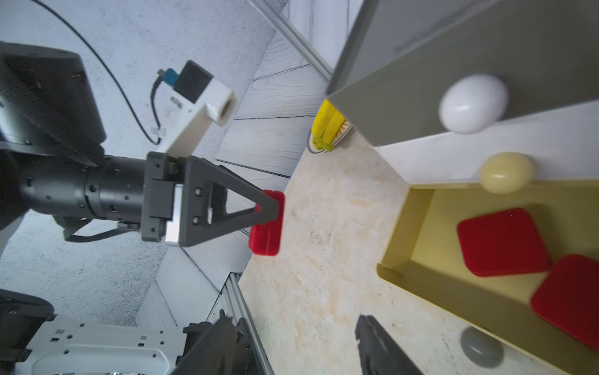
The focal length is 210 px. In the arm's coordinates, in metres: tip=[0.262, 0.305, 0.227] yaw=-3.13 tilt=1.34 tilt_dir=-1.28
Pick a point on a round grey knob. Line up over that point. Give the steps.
Round grey knob: pixel (483, 349)
Where the gripper would land: (471, 368)
Offset right in the picture ≈ 0.024 m
Offset up in the picture ≈ 0.008 m
Picture right, in the arm's axes = (cos(yaw), sin(yaw)) = (cos(-3.13), sin(-3.13)) = (-1.000, -0.012)
Picture up, in the arm's axes = (-sin(yaw), cos(yaw)) = (0.012, -1.000)
Move = offset right · picture right + offset up · picture up = 0.024 · (-1.000, -0.012) + 0.008 · (0.012, -1.000) = (-0.024, -0.008) m
New position = tip + move = (0.262, 0.305) + (-0.024, -0.008) = (0.238, 0.297) m
Distance to move = √((-0.024)² + (-0.008)²) = 0.025 m
Lined up already (within 0.02 m)? 0.025 ≥ 0.02, so no
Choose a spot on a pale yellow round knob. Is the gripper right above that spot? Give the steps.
Pale yellow round knob: pixel (506, 173)
Where the gripper would land: (471, 368)
Offset right in the picture ≈ 0.101 m
Offset up in the picture ≈ 0.083 m
Picture right, in the arm's axes = (cos(yaw), sin(yaw)) = (cos(-3.13), sin(-3.13)) = (-1.000, -0.012)
Picture up, in the arm's axes = (-sin(yaw), cos(yaw)) = (0.012, -1.000)
Move = offset right · picture right + offset up · picture up = 0.101 · (-1.000, -0.012) + 0.083 · (0.012, -1.000) = (-0.100, -0.084) m
New position = tip + move = (0.262, 0.305) + (-0.100, -0.084) = (0.162, 0.221) m
Distance to move = √((-0.100)² + (-0.084)²) = 0.131 m
Lined up (within 0.02 m)? 0.131 ≥ 0.02, so no
